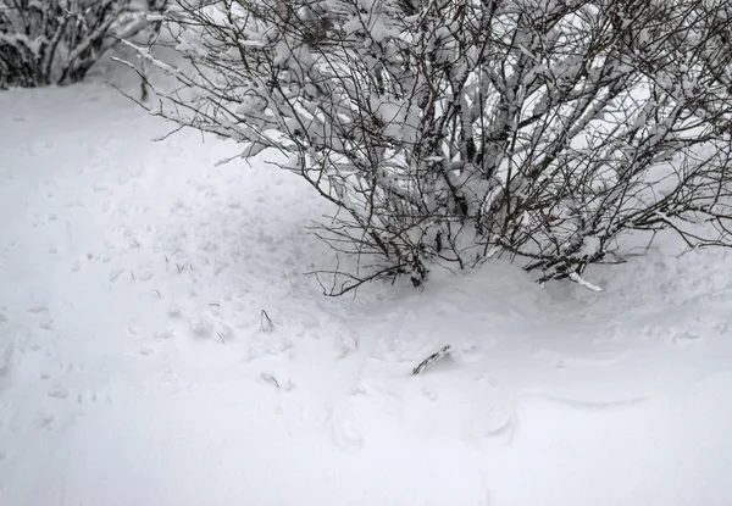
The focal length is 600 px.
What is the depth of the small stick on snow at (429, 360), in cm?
405.9
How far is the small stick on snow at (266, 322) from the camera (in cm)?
438.3
